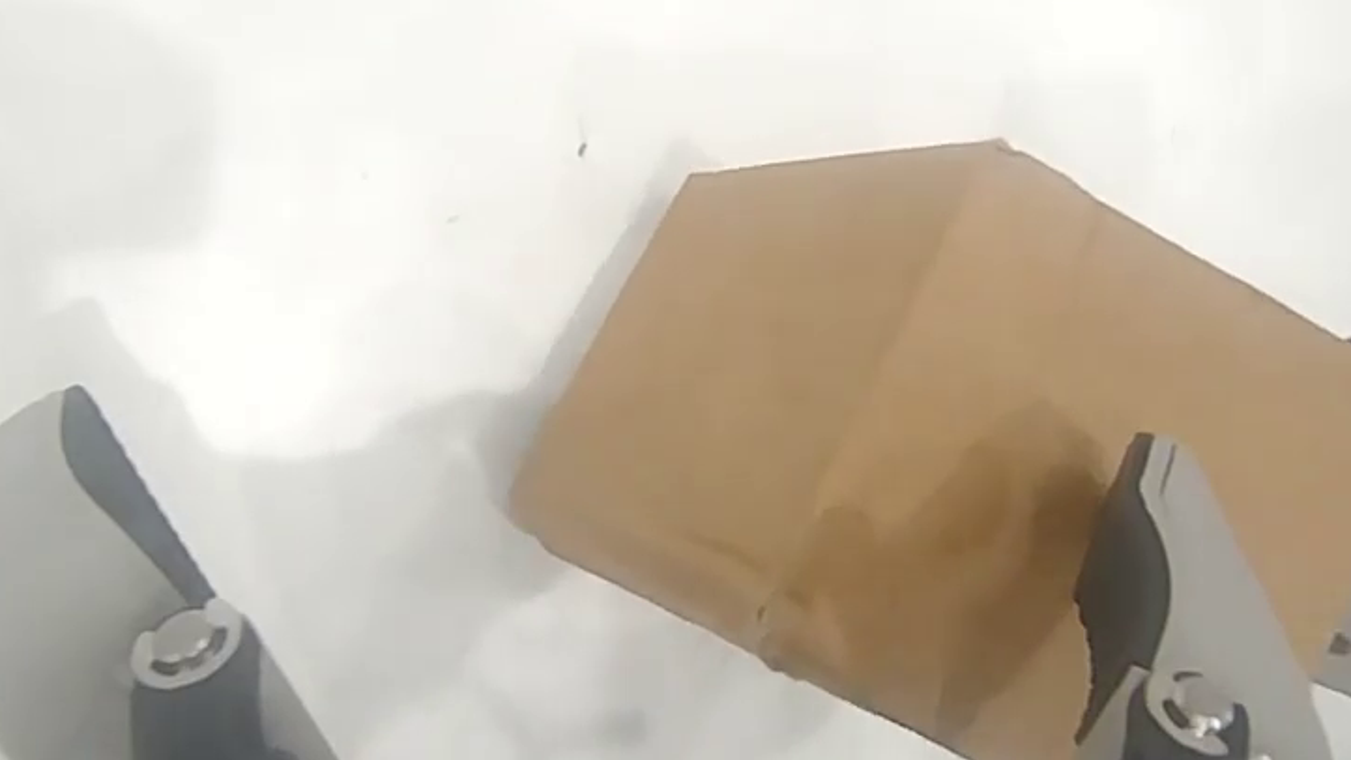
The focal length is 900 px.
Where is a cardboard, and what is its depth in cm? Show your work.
Location: (844, 427)
Edges: (851, 699), (1104, 206)
Apparent size = sqrt((1104 - 851)^2 + (699 - 206)^2) = 554 px
Physical size ≈ 7.7 cm
Distance from the camera = focal length * physical size / apparent size = 900 * 7.7 / 554 = 12.5 cm
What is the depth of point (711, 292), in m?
0.154
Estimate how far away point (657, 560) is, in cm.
13.3
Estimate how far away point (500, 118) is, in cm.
17.5
